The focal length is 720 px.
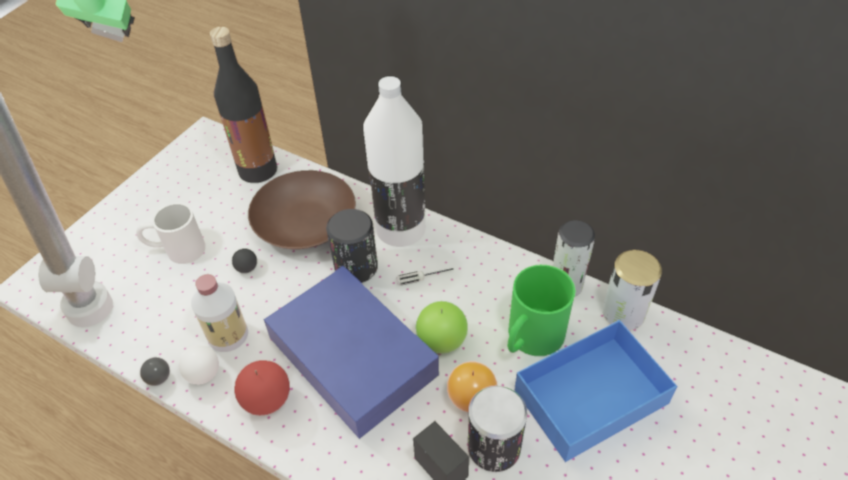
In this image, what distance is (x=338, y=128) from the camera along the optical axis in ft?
6.123

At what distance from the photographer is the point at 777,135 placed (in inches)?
48.44

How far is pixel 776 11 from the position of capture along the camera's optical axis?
1092 mm

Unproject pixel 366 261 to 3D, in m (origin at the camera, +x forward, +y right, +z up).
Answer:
(1.145, -0.092, -0.034)

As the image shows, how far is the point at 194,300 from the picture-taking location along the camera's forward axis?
3.404 ft

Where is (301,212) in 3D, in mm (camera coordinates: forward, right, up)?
(1286, -220, 49)

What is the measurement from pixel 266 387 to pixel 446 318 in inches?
10.69

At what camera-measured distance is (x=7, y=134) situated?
0.916 meters

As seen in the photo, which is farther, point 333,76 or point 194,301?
point 333,76

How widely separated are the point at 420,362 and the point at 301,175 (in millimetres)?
467

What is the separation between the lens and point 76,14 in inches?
45.46

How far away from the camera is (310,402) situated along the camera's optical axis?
1043 mm

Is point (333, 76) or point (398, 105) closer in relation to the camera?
point (398, 105)

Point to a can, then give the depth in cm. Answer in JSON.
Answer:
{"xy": [353, 243], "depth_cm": 110.0}

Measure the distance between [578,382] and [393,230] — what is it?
388 millimetres

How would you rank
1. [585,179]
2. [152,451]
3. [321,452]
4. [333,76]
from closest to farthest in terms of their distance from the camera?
[321,452]
[585,179]
[333,76]
[152,451]

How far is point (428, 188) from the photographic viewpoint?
6.034 ft

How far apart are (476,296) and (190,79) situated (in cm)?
218.2
